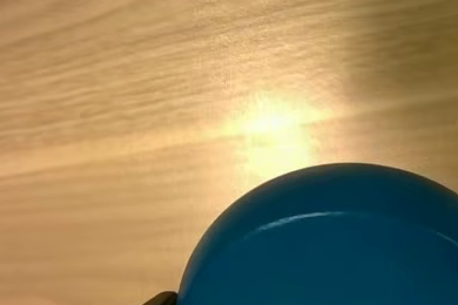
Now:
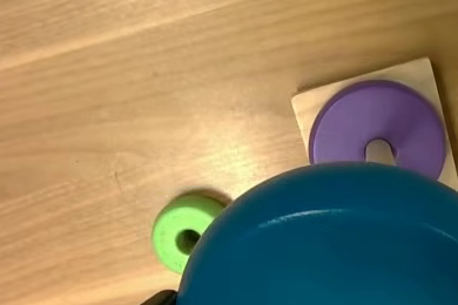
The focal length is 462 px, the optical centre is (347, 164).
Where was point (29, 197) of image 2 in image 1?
hidden
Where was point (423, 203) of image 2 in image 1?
on the gripper
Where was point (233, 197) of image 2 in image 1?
out of view
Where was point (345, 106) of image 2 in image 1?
out of view
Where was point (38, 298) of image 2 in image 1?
out of view
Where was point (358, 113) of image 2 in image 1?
out of view
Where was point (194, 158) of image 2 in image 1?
hidden
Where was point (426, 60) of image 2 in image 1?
out of view
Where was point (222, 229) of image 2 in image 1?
on the gripper
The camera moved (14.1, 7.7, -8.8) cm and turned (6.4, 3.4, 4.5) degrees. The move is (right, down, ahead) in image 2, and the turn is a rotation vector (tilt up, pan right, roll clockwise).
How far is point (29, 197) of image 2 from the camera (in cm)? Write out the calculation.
In image 1: hidden, so can't triangulate
Depth ≈ 30.6 cm
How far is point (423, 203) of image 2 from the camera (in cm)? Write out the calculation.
In image 1: it moves with the camera, so can't triangulate
Depth ≈ 7.5 cm
